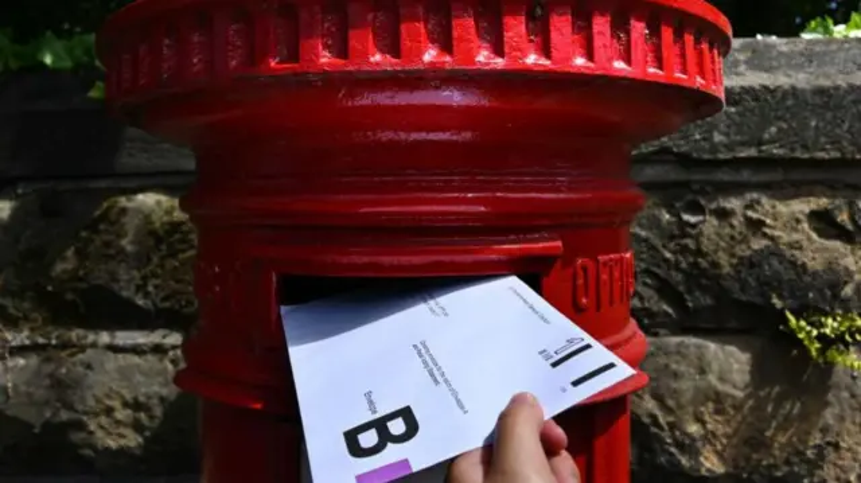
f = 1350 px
End to end, the dark slot opening spans about 0.8 feet.
